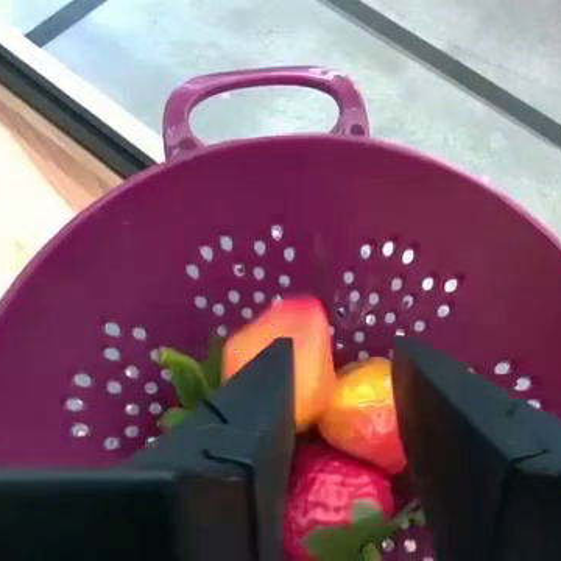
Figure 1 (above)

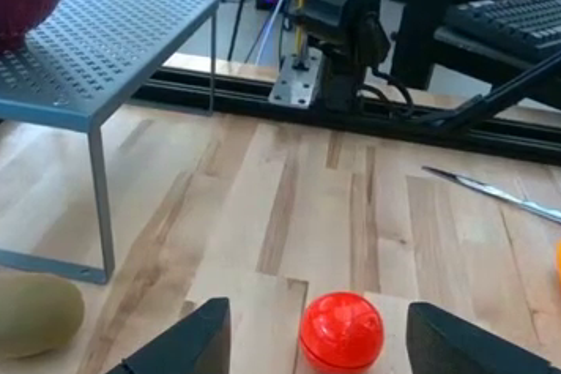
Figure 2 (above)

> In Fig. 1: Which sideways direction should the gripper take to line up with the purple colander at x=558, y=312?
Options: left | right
right
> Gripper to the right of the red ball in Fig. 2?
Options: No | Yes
No
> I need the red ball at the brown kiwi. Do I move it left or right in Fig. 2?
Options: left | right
left
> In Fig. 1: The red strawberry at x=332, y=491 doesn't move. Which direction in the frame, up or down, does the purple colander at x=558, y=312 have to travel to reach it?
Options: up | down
down
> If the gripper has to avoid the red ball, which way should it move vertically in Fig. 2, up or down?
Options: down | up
up
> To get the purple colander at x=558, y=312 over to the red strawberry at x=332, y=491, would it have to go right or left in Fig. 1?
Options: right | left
left
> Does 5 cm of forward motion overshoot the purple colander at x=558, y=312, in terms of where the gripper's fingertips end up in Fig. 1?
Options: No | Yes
Yes
